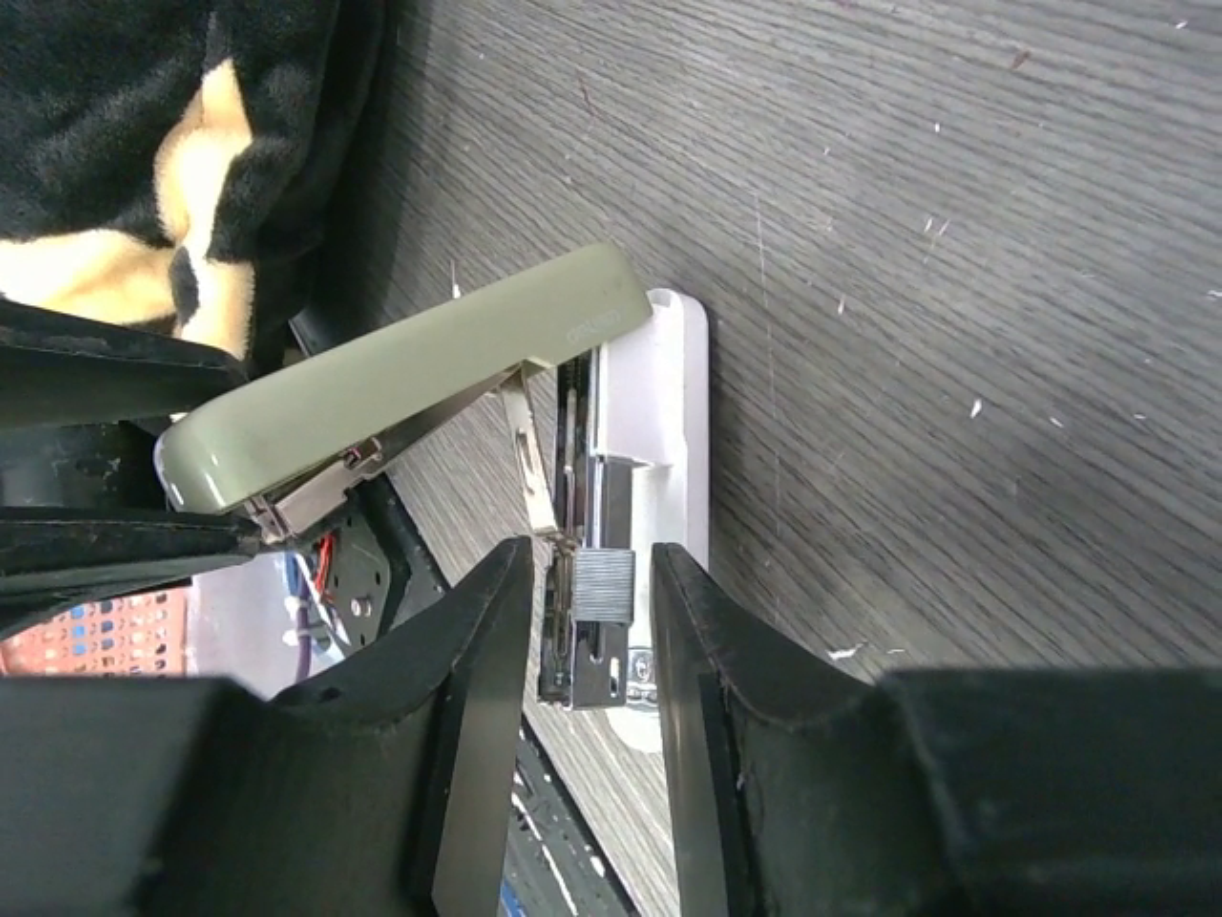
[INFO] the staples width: 1.2cm
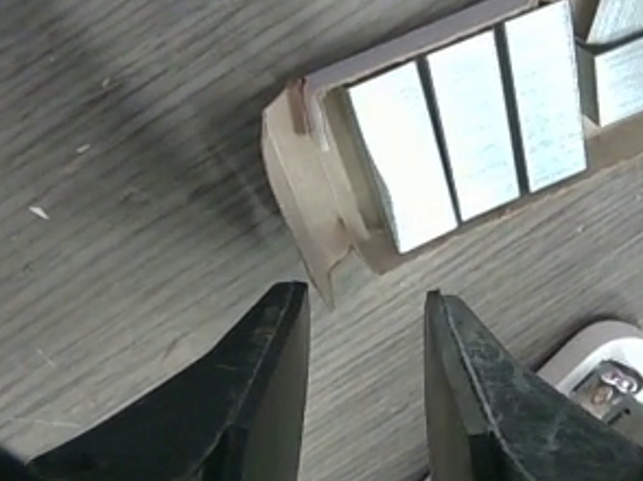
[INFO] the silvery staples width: 1.2cm
